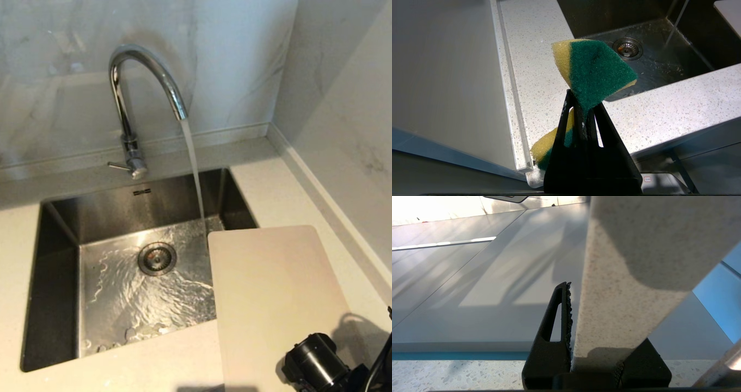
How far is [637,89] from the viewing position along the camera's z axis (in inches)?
23.84
